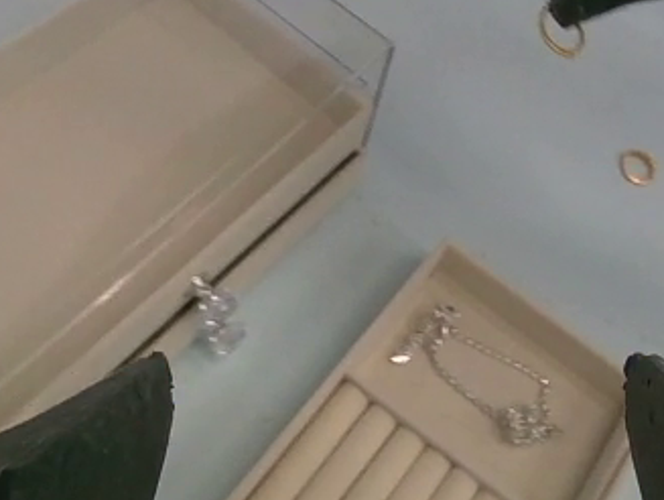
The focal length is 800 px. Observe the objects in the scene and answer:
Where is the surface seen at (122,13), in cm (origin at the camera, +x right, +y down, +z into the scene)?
(-10.0, -11.3, 39.5)

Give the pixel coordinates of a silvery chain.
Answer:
(482,377)

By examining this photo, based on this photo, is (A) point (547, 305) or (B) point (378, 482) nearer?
(B) point (378, 482)

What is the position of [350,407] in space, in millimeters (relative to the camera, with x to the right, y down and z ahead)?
(9, 71, 354)

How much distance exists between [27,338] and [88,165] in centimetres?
8.3

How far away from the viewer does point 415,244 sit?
1.357 ft

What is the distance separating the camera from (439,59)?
0.472 meters

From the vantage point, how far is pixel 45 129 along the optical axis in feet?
1.198

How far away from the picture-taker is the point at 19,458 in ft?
0.322

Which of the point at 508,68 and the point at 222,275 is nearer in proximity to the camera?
the point at 222,275

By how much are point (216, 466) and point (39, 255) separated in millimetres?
116

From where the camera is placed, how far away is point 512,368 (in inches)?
15.11

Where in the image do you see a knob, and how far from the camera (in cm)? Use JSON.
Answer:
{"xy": [218, 316], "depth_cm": 33.3}

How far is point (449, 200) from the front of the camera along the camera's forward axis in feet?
1.406

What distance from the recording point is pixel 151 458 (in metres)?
0.140

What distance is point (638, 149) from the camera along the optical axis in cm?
46.4

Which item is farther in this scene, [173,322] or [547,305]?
[547,305]

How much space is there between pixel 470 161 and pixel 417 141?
0.104ft

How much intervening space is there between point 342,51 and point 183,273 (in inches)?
4.83
